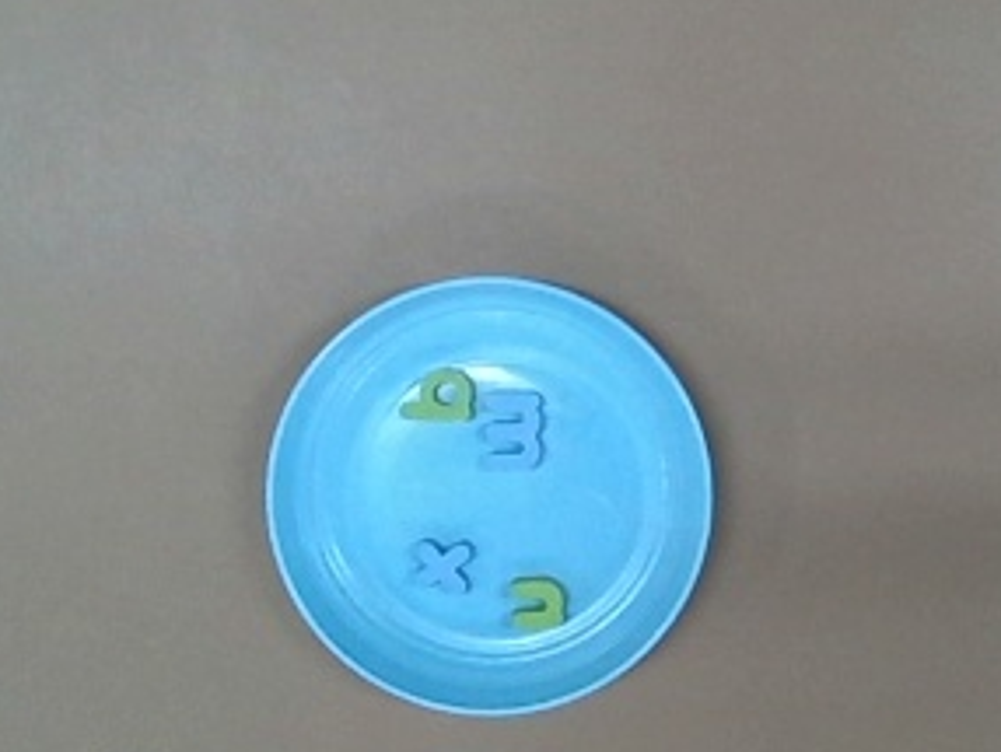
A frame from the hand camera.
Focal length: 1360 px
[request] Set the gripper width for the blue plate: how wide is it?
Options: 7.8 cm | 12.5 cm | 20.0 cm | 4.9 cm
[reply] 20.0 cm
